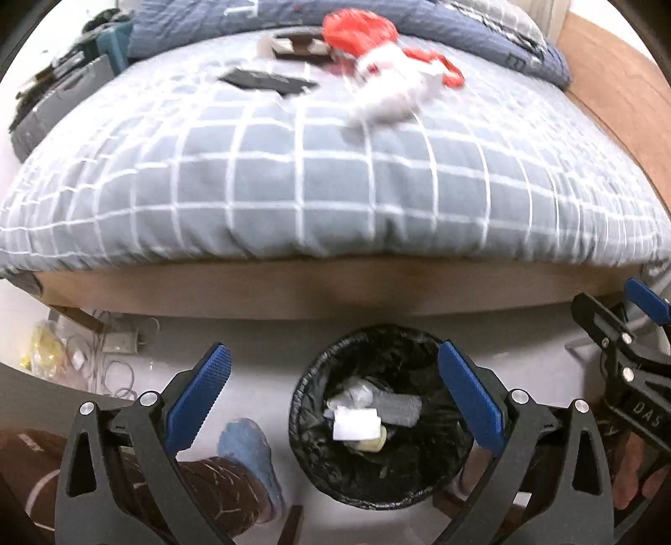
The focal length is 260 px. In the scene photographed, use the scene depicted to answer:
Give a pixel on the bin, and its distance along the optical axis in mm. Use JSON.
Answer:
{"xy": [379, 424], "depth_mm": 456}

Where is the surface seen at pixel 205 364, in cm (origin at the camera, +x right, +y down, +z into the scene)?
(-4.9, 3.5, 8.8)

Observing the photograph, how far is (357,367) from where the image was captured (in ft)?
1.398

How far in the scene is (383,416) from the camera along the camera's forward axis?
468 mm

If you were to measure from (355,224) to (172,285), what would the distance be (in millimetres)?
234

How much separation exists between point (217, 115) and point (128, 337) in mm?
690

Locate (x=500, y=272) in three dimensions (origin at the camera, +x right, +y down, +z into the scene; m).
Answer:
(0.202, -0.004, 0.264)

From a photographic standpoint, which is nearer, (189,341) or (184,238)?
(184,238)

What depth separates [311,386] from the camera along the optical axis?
347 mm

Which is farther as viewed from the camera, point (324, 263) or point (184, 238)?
point (324, 263)

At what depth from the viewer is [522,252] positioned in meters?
0.192

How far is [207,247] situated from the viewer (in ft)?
0.581

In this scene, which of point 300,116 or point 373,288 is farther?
point 373,288

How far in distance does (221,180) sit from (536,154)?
0.296 meters

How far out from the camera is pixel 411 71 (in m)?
0.148

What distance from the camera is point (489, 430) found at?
0.060 meters

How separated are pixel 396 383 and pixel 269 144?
1.578ft

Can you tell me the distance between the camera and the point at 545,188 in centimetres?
17.1
